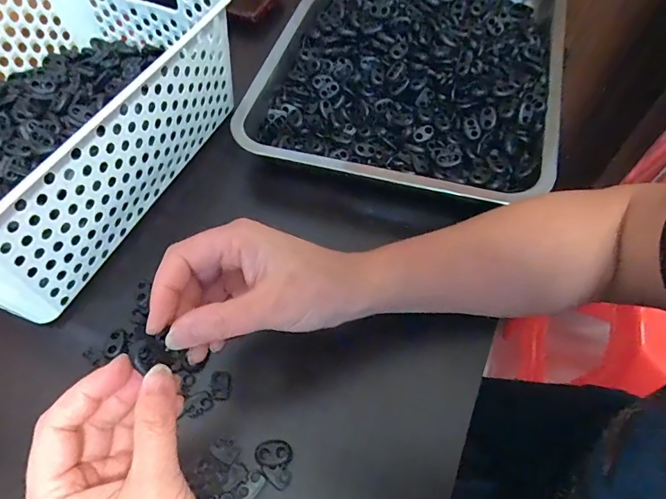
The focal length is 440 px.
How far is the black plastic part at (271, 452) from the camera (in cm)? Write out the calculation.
Opposite edges: (254, 453), (293, 453)
True size ≈ 2.4 cm
Size in the image = 293 − 254 = 39 px
Depth = focal length × true size ÷ size in the image = 440 × 2.4 ÷ 39 = 27.1 cm
